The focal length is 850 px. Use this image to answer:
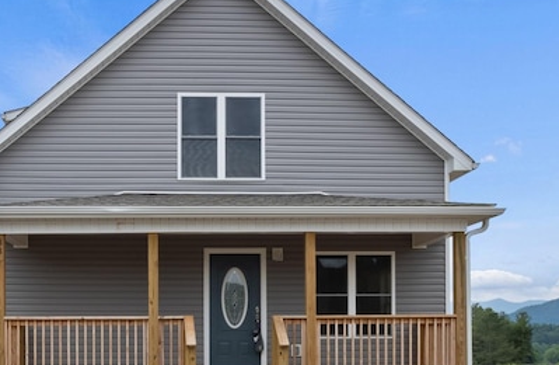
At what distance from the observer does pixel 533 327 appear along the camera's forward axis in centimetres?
6607

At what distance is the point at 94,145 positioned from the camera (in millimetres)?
13949

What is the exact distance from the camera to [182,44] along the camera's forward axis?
46.8ft

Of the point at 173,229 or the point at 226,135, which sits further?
the point at 226,135

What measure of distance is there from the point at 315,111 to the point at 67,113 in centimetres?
418

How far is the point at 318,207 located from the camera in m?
11.8

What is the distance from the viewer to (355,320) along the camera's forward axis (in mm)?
12112

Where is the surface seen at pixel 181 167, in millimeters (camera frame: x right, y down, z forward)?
(-1641, -248, 14102)

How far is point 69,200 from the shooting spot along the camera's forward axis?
1292 cm

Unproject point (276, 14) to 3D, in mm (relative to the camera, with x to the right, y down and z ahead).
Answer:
(-55, -2829, 14477)

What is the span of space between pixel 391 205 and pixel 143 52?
5079mm

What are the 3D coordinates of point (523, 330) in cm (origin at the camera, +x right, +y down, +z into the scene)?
(1752, 1067, 6211)

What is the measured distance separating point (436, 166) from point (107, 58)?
5.85m

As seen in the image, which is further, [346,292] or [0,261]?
[346,292]

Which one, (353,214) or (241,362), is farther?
(241,362)

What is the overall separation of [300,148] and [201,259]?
2.53 meters

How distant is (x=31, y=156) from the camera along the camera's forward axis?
13736 millimetres

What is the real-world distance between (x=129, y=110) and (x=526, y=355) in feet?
175

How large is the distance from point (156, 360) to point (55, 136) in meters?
4.44

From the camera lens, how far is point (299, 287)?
1417cm

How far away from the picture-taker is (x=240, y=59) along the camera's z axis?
14.4 meters
